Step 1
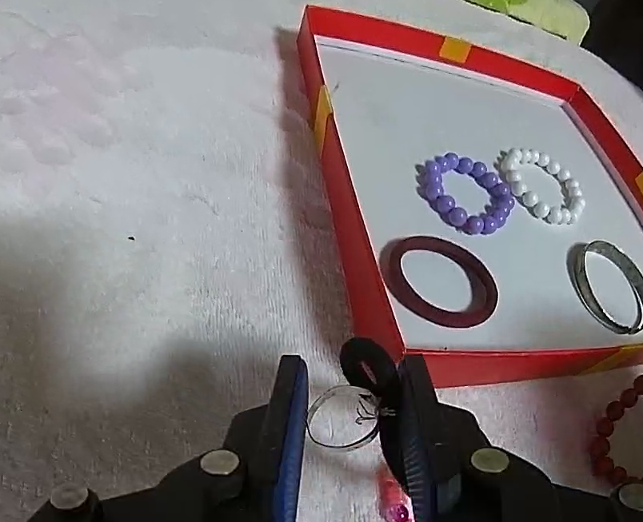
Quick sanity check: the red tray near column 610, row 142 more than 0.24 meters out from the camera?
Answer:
yes
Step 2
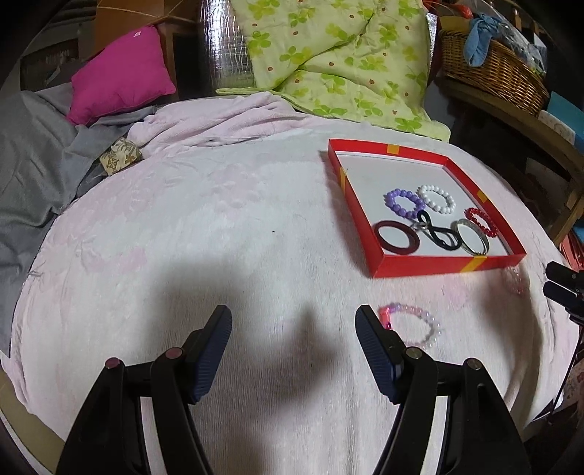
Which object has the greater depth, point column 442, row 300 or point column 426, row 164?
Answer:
point column 426, row 164
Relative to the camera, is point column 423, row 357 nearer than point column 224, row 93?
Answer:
yes
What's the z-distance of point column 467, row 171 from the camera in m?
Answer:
around 0.409 meters
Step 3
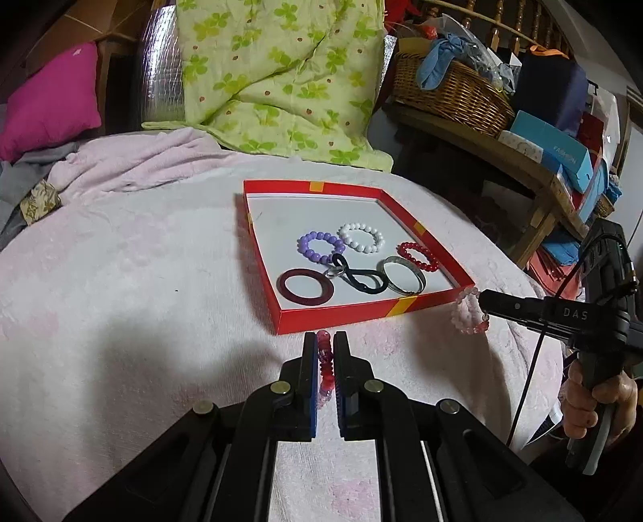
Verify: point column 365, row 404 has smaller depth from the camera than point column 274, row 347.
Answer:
yes
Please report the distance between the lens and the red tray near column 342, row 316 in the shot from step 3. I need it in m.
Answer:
around 0.214 meters
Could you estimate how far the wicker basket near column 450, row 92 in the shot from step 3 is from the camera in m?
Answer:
around 0.535 meters
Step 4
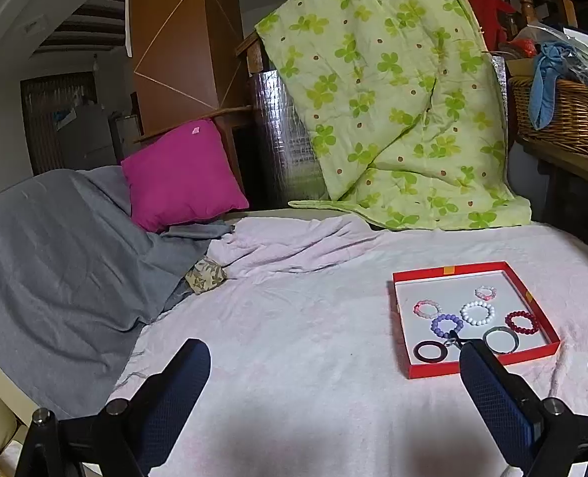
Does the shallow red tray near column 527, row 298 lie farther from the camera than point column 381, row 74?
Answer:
no
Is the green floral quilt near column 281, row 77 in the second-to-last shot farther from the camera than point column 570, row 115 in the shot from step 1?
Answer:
yes
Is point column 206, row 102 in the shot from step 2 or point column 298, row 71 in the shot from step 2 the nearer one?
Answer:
point column 206, row 102 in the shot from step 2
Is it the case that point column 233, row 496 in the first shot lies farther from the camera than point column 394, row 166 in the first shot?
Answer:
no
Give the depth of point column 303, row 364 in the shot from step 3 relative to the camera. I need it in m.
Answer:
around 0.094 meters
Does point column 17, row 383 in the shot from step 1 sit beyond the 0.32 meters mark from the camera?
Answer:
no
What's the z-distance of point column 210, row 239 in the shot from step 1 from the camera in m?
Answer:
around 0.208 meters
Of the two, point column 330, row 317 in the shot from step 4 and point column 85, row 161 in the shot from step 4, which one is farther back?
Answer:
point column 85, row 161 in the shot from step 4
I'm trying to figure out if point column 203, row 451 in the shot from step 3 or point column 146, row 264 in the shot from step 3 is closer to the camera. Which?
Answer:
point column 203, row 451 in the shot from step 3
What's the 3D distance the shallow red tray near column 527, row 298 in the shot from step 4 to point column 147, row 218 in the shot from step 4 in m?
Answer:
around 1.020 meters
